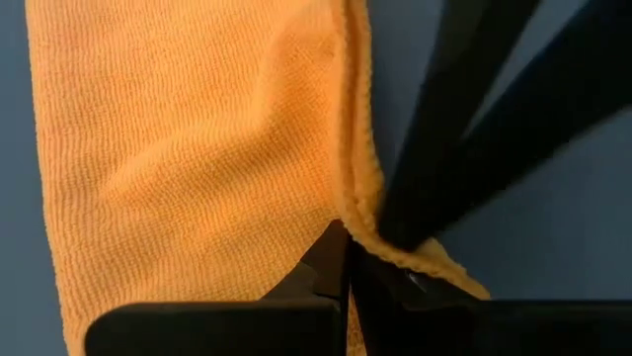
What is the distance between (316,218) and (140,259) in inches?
2.54

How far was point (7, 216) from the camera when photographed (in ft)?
0.42

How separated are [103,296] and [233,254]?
48mm

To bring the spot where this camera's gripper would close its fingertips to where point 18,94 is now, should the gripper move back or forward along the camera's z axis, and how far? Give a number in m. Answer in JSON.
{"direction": "forward", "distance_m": 0.032}

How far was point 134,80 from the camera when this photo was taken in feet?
0.43

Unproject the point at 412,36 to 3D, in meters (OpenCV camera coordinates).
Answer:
(0.038, -0.059, 0.129)

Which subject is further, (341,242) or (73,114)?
(73,114)

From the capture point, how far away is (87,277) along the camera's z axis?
11.1 cm

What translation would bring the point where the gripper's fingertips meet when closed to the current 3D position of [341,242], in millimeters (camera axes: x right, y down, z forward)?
(-4, -3, -23)

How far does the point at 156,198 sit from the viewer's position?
0.384ft

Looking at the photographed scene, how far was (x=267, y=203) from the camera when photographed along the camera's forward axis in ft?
0.38

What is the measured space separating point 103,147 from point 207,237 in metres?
0.06

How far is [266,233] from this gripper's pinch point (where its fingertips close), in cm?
2.9

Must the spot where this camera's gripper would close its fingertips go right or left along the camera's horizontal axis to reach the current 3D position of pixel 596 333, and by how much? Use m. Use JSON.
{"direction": "right", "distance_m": 0.022}

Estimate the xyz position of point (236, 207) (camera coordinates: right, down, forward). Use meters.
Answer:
(-0.030, 0.009, 0.116)

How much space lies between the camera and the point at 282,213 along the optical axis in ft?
0.37

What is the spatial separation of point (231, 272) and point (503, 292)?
9.2 centimetres

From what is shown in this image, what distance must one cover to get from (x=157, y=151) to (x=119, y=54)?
1.97 inches

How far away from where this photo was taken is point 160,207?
0.12m

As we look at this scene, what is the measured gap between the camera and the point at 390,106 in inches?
4.89

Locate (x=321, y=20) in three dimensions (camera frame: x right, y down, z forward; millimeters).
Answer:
(1, -65, 128)

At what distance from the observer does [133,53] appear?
0.439 feet

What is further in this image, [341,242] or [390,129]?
[390,129]

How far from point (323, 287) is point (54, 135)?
127 mm
